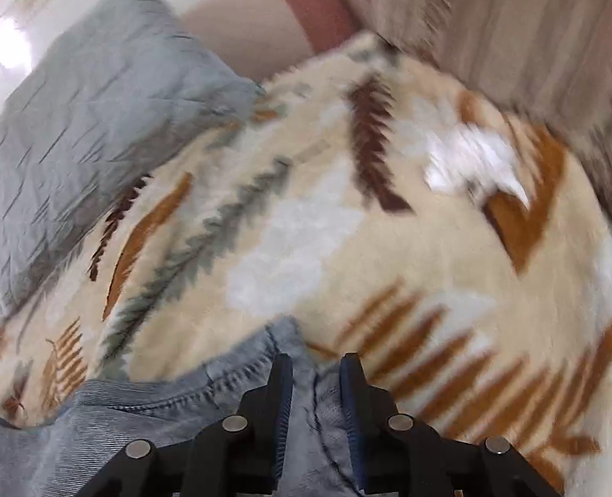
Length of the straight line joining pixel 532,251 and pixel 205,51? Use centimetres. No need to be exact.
48 centimetres
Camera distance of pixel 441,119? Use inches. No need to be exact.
10 inches
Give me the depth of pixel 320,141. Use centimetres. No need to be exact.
29 centimetres
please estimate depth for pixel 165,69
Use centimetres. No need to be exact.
36 centimetres
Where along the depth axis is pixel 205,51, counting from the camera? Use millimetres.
397 millimetres
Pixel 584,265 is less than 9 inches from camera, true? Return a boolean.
True
